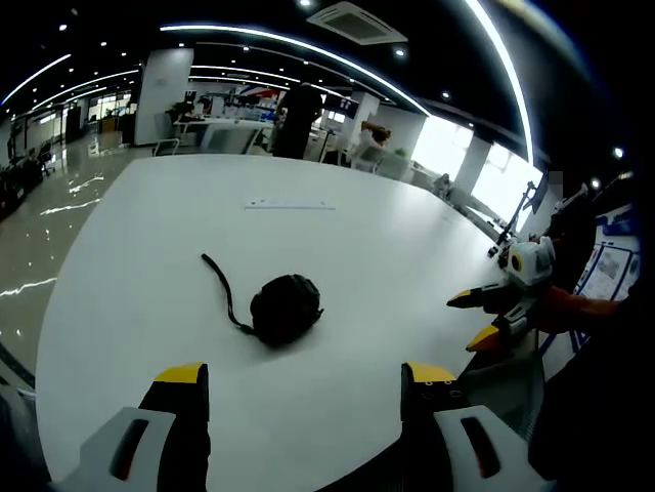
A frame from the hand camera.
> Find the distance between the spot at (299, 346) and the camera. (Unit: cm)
approx. 27.7 cm
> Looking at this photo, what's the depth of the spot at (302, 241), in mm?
approx. 467 mm
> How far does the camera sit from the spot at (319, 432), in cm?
approx. 19.0 cm
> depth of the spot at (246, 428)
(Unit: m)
approx. 0.174 m
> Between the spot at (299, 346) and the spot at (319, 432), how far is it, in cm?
approx. 12.0 cm
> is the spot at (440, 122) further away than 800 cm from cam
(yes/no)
no
